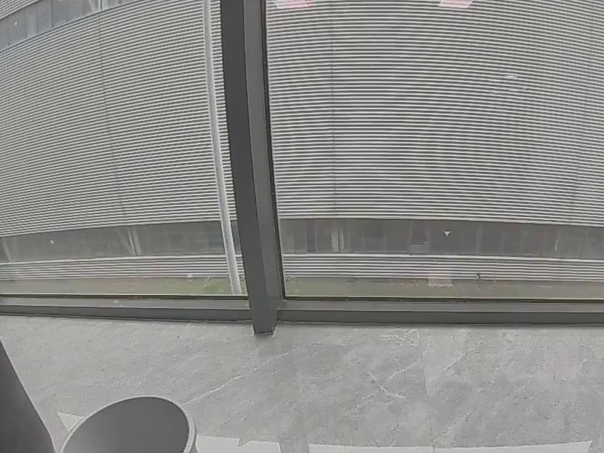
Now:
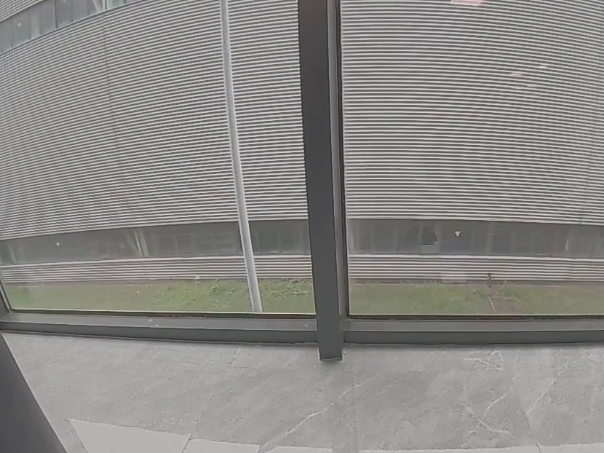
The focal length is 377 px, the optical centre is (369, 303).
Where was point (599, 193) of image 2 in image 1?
[513, 179]
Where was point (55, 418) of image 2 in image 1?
[29, 380]
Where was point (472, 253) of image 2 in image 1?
[392, 237]
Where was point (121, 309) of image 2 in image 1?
[94, 292]
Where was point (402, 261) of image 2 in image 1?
[328, 246]
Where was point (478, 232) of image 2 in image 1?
[395, 218]
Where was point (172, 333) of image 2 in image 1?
[135, 313]
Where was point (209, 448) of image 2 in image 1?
hidden
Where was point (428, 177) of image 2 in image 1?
[345, 169]
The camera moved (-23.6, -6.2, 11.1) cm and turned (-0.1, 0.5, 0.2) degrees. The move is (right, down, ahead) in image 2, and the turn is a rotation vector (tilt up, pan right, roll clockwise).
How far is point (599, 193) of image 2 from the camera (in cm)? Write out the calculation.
Match in image 1: (513, 179)
Lens distortion: too large to triangulate
Depth by eye ≈ 96.1 cm
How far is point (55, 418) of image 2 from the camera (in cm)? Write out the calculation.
Match in image 1: (29, 380)
Lens distortion: too large to triangulate
Depth by eye ≈ 80.1 cm
